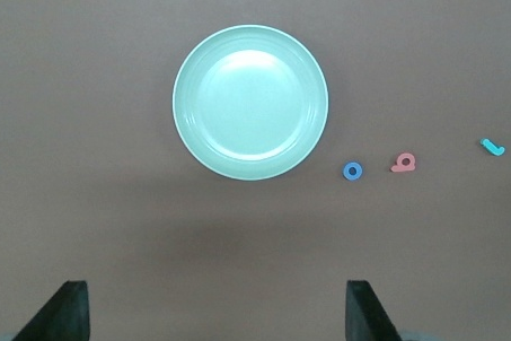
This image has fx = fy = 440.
Vertically, in the gripper's view, how far is the green plate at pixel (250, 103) from the jaws' center line?
=> 5 cm up
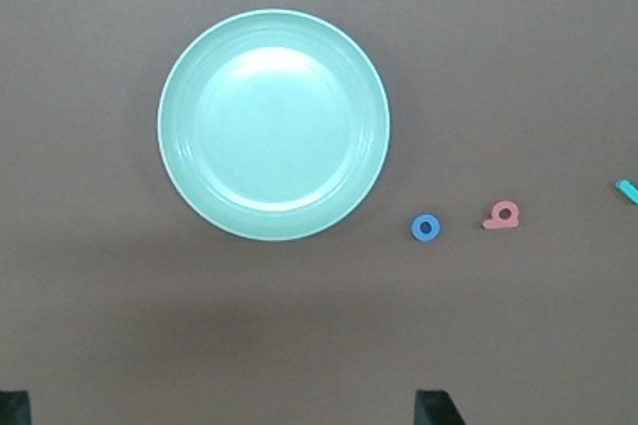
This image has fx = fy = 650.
Vertically, in the gripper's view, how far is the green plate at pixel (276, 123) from the jaws' center line?
=> 6 cm up
